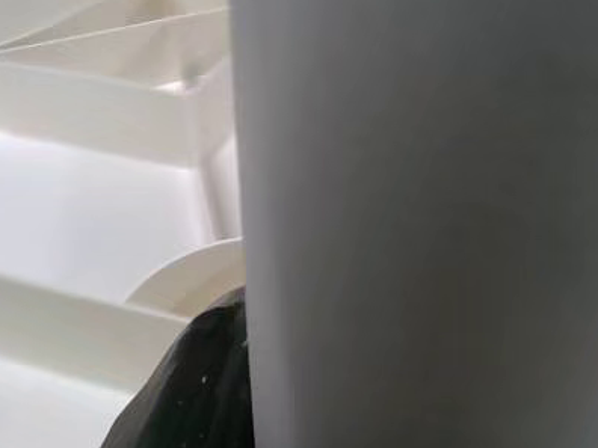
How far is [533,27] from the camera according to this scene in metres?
0.043

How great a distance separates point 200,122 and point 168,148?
16 millimetres

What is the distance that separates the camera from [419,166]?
49mm

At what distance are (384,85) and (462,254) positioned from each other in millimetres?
16

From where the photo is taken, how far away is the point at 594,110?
0.146 ft

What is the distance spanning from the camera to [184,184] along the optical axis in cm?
24.6

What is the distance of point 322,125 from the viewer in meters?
0.051

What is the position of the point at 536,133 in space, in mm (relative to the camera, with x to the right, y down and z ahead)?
(18, -7, 46)

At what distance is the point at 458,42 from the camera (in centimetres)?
4.4

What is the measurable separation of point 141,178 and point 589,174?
223 millimetres

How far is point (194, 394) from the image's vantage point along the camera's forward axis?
0.062m

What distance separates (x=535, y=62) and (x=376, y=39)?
0.012m

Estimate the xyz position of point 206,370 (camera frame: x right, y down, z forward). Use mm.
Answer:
(-10, 16, 65)

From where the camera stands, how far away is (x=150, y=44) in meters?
0.304

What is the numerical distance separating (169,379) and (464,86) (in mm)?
42

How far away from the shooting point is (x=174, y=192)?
0.241 m

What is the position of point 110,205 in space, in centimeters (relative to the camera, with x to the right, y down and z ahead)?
(-7.0, -0.7, 23.5)
